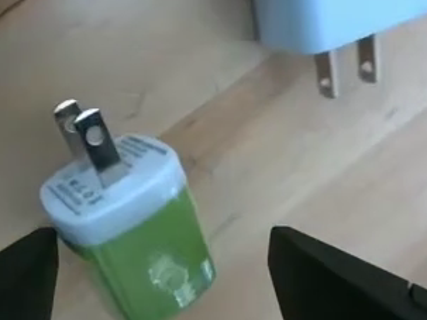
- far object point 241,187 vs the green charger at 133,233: point 241,187
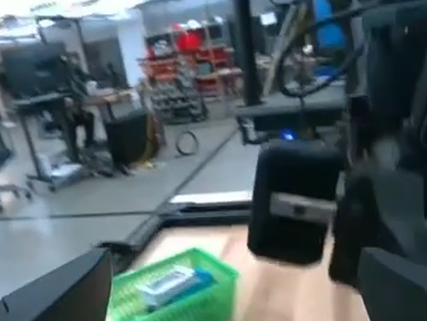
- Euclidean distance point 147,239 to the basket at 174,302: 28.2cm
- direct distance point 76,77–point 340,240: 480.7cm
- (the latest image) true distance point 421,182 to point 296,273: 42.0cm
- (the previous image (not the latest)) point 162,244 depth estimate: 8.9cm
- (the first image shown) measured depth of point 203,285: 9.8cm
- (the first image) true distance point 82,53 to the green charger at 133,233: 4.4cm
